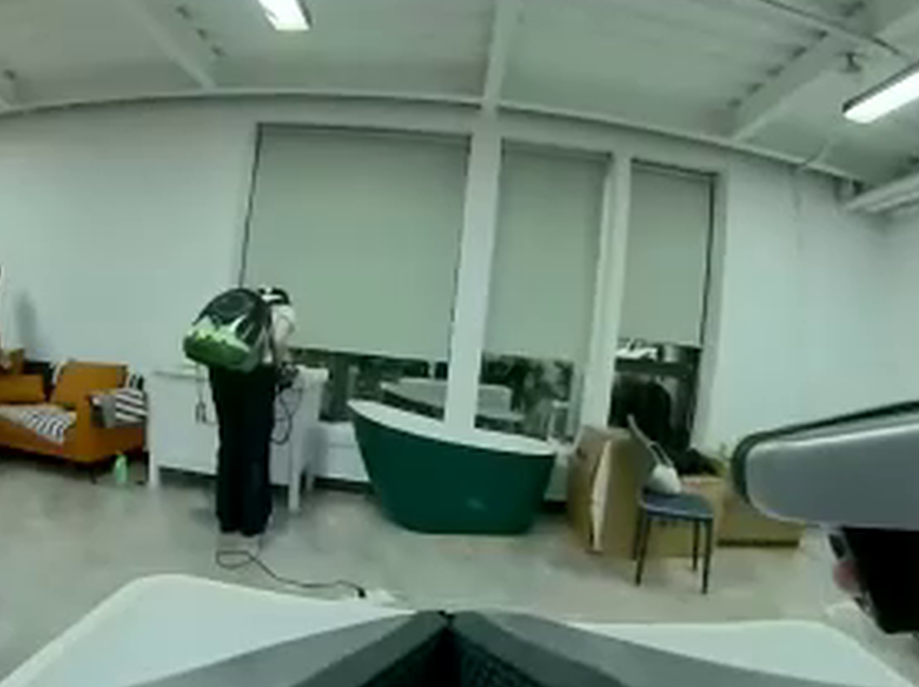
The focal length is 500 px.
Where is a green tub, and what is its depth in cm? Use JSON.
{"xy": [439, 479], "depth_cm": 259.3}
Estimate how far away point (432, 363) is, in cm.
339.9
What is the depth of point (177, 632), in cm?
82.6
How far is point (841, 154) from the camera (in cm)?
290.5
